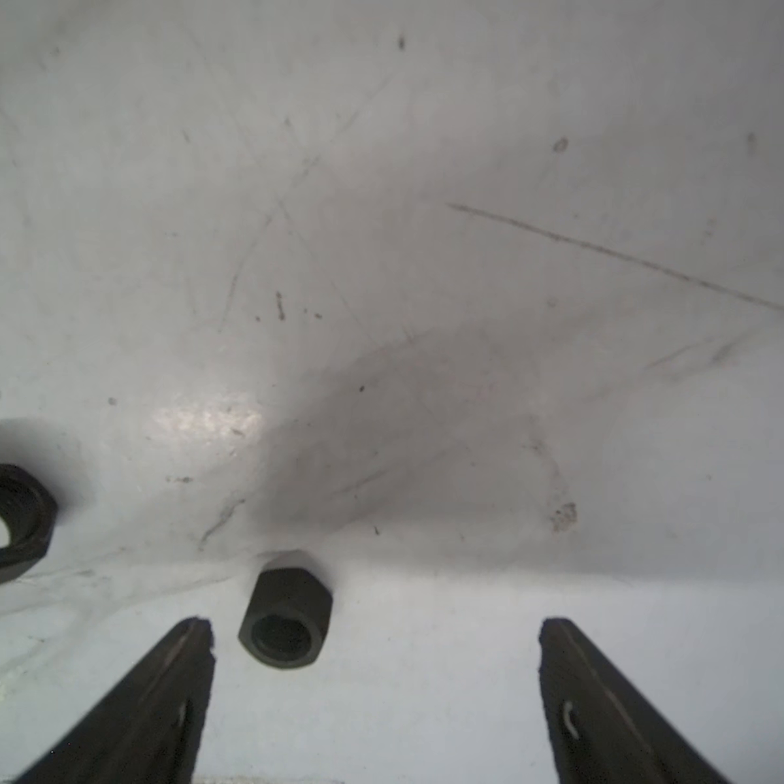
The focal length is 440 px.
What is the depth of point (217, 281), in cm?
8.9
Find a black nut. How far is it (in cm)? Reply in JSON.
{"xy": [286, 612], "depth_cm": 10.4}
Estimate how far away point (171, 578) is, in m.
0.12
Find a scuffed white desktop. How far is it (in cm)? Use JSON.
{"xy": [511, 236], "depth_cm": 8.3}
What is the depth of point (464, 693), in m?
0.13
